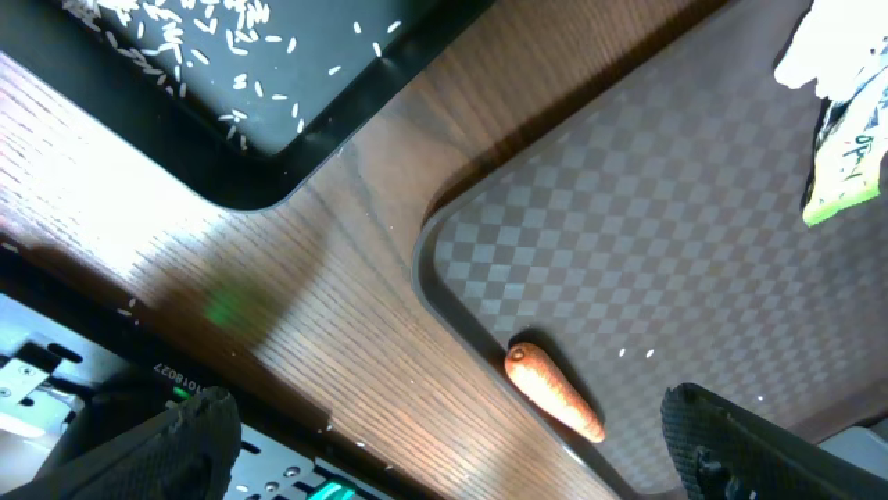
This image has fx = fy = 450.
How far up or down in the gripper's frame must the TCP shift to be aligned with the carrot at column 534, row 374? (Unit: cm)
down by 12.2 centimetres
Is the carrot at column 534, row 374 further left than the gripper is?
no
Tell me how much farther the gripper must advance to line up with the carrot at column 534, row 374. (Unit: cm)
15.0 centimetres
